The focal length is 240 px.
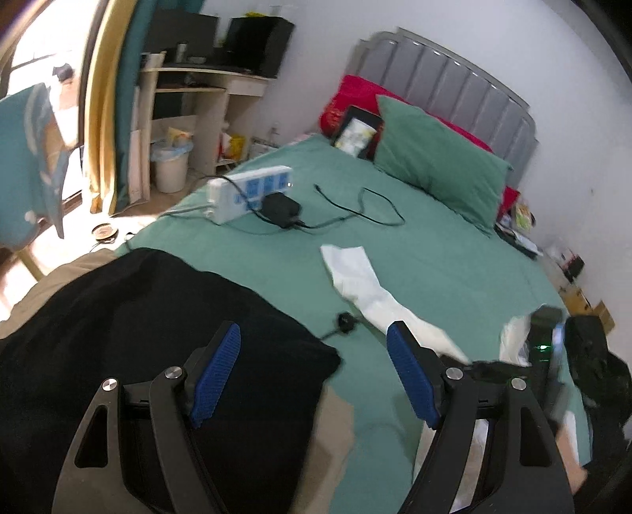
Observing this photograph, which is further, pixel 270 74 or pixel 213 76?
pixel 270 74

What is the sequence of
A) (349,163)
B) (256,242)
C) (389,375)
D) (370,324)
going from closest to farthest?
(389,375), (370,324), (256,242), (349,163)

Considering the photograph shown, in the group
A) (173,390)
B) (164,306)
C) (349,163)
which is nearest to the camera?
(173,390)

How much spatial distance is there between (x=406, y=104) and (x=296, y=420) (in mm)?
1184

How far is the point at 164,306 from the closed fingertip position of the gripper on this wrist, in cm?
10.8

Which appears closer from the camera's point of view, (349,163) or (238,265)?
(238,265)

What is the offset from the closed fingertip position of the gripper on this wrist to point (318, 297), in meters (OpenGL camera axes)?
(0.008, -0.018, -0.199)

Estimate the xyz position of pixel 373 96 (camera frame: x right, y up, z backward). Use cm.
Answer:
(29.5, 78.2, -97.1)

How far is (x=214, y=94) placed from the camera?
112.4 centimetres

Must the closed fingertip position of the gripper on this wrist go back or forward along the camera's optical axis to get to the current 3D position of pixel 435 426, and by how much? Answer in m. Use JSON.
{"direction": "back", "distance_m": 0.076}

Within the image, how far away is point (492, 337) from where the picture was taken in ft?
1.211

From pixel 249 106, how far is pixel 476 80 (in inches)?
61.92

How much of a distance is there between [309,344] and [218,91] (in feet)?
4.919

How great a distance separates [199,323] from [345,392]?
0.573 feet

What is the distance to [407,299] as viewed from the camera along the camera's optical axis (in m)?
0.382

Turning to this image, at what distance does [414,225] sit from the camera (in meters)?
0.637

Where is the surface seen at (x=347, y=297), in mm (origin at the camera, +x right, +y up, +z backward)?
(48, -55, -339)

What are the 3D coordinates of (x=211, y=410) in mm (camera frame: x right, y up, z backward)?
(-36, -54, -69)

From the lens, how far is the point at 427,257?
0.519 metres

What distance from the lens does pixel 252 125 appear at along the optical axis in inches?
58.00

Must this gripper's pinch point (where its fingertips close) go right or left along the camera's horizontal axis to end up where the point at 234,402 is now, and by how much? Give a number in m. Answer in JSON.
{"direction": "left", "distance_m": 0.042}

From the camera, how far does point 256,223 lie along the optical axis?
1.351 ft

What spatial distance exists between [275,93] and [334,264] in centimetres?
163.3

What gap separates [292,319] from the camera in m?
0.189

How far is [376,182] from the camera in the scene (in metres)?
0.824

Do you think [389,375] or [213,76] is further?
[213,76]

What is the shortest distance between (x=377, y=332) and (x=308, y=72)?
5.613 feet
